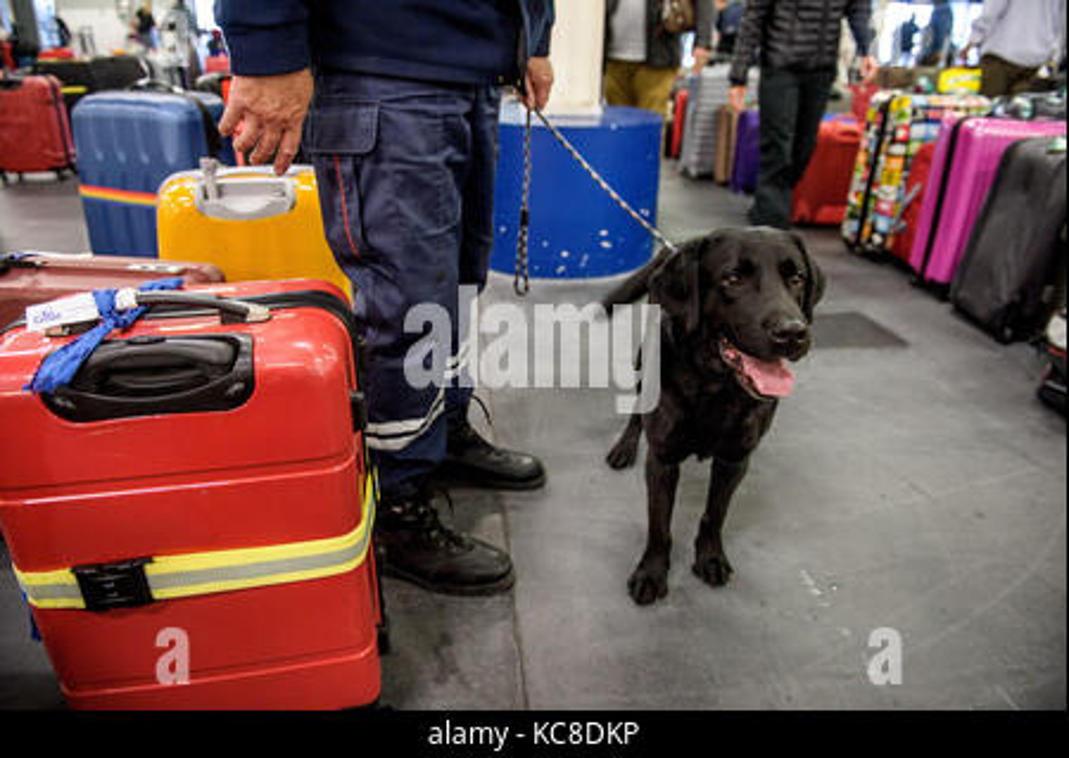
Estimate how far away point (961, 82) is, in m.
4.355
